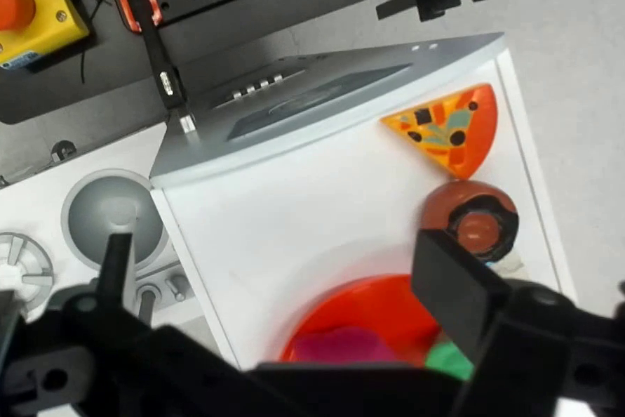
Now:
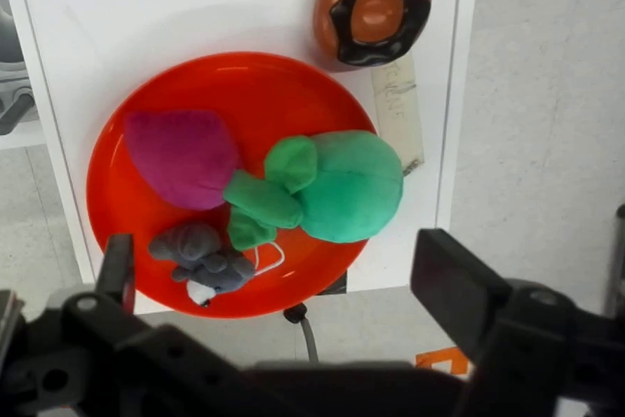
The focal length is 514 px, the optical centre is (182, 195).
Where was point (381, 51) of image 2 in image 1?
[488, 255]
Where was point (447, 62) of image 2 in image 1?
[542, 240]
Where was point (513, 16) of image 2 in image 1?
[549, 93]
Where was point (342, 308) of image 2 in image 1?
hidden
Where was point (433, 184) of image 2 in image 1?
hidden
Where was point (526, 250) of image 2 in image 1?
out of view
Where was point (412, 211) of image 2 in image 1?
hidden
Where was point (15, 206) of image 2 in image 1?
hidden
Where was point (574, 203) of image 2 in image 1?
out of view
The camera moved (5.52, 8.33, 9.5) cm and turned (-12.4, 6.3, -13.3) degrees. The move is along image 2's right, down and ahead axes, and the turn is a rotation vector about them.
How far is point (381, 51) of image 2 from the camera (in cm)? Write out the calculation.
Match in image 1: (488, 255)
Lens distortion: small
Corrected for the turn = (488, 255) rotated by (12.4, -6.3, 13.3) degrees = (405, 202)
Shift in y = 202 - 51 = 151 px
Pixels from centre = 202 - 195 = 7 px
Depth = (focal length * move down - pixels from centre * move ahead) / shift = (514 * 8.33 - 7 * 9.5) / 151 = (4281.62 - 66.5) / 151 = 4215.12 / 151 = 27.9 cm
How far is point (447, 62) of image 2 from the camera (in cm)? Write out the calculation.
Match in image 1: (542, 240)
Lens distortion: small
Corrected for the turn = (542, 240) rotated by (12.4, -6.3, 13.3) degrees = (455, 199)
Shift in y = 199 - 62 = 137 px
Pixels from centre = 199 - 195 = 4 px
Depth = (focal length * move down - pixels from centre * move ahead) / shift = (514 * 8.33 - 4 * 9.5) / 137 = (4281.62 - 38) / 137 = 4243.62 / 137 = 31.0 cm
